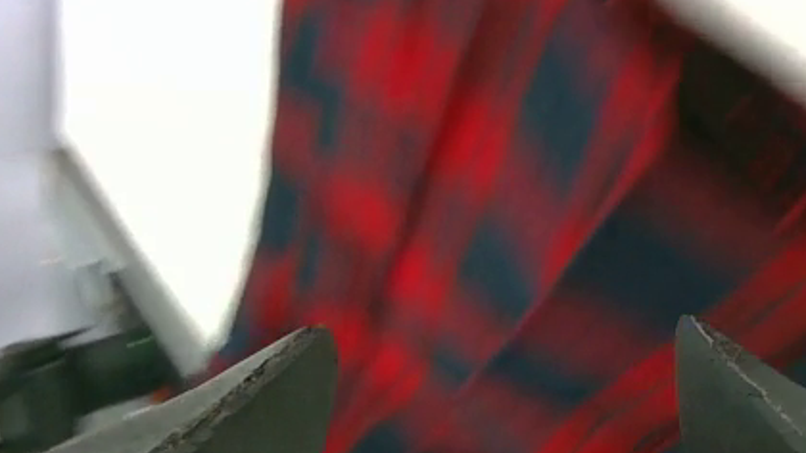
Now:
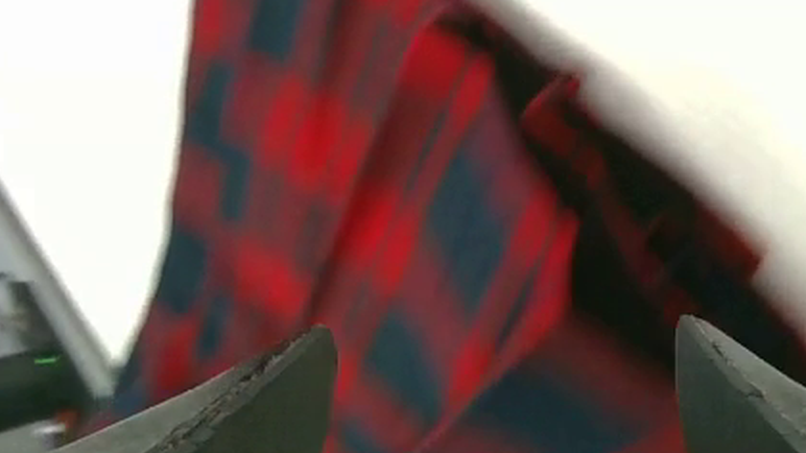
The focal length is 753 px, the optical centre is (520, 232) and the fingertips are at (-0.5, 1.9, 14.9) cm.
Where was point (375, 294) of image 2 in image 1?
[468, 202]
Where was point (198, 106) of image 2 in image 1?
[292, 53]
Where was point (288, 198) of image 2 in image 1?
[380, 124]
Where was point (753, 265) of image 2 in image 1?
out of view
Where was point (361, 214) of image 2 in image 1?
[453, 126]
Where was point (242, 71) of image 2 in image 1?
[333, 14]
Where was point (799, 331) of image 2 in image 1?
out of view
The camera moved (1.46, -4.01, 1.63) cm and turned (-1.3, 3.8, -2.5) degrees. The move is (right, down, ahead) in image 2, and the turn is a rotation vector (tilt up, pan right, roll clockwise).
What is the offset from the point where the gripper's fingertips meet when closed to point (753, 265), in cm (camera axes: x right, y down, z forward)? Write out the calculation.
Match in image 1: out of view, so can't triangulate
Estimated depth ≈ 23.0 cm
Right of the camera = (x − centre x) × depth ÷ focal length = (753 − 520) × 23.0 ÷ 753 = 7.1 cm
Down from the camera = (y − centre y) × depth ÷ focal length = (265 − 232) × 23.0 ÷ 753 = 1.0 cm
From the fingertips = (right, down, depth) − fingertips = (7.1, 1.0, 23.0) − (-0.5, 1.9, 14.9) = (7.6, -0.9, 8.1) cm
Between the fingers? no
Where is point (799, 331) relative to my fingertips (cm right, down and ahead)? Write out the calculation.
Match in image 1: out of view, so can't triangulate
Estimated depth ≈ 22.5 cm
Right of the camera = (x − centre x) × depth ÷ focal length = (799 − 520) × 22.5 ÷ 753 = 8.3 cm
Down from the camera = (y − centre y) × depth ÷ focal length = (331 − 232) × 22.5 ÷ 753 = 3.0 cm
From the fingertips = (right, down, depth) − fingertips = (8.3, 3.0, 22.5) − (-0.5, 1.9, 14.9) = (8.8, 1.1, 7.6) cm
Between the fingers? no
